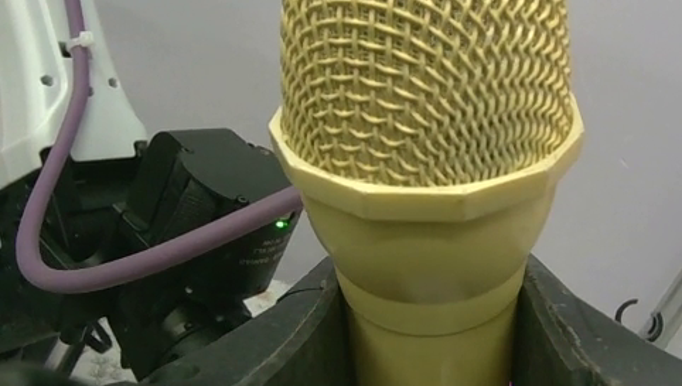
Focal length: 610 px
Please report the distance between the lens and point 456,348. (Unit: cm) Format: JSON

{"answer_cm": 10.5}

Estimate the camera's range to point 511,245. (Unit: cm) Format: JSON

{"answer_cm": 9.1}

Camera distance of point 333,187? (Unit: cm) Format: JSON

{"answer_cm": 8.5}

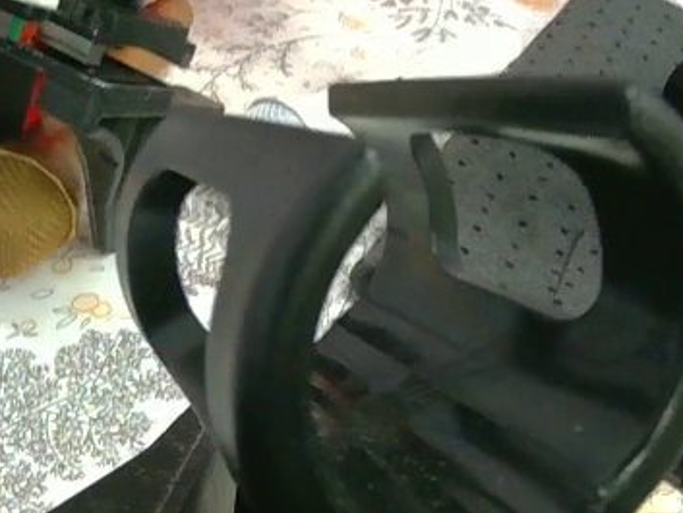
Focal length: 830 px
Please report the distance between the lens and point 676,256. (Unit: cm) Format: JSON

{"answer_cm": 7.5}

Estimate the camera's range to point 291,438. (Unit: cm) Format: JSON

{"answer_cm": 6.7}

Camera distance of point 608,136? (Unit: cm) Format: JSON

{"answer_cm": 6.9}

